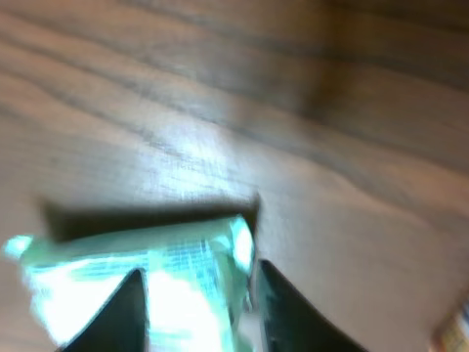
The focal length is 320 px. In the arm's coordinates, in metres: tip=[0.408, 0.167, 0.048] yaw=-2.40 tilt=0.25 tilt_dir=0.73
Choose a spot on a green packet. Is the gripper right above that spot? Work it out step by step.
Green packet: at (192, 257)
Spot straight below the gripper: (224, 203)
Error right in the image ≈ -0.010 m
Error up in the image ≈ -0.018 m
Image right, in the arm's axes = (cos(yaw), sin(yaw)) = (cos(-2.40), sin(-2.40)) = (-0.737, -0.675)
Image up, in the arm's axes = (-sin(yaw), cos(yaw)) = (0.675, -0.737)
Move = error right * image right + error up * image up = -0.010 * (-0.737, -0.675) + (-0.018) * (0.675, -0.737) = (-0.005, 0.020) m
Target = tip + move = (0.408, 0.167) + (-0.005, 0.020) = (0.403, 0.187) m
Distance to move = sqrt((-0.005)^2 + 0.020^2) = 0.021 m
Lined up (within 0.02 m)? 0.021 >= 0.02, so no
